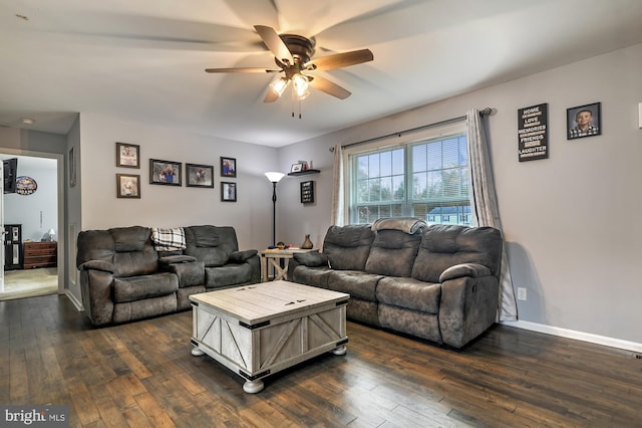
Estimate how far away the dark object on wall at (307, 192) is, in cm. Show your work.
Edge pixels: (307, 180), (307, 204)
Real size ~ 39.3 cm
Size in pixels = 204 - 180 = 24 px
Focal length ~ 320 px
Distance from the camera = focal length * real size / size in pixels = 320 * 39.3 / 24 = 524.0 cm
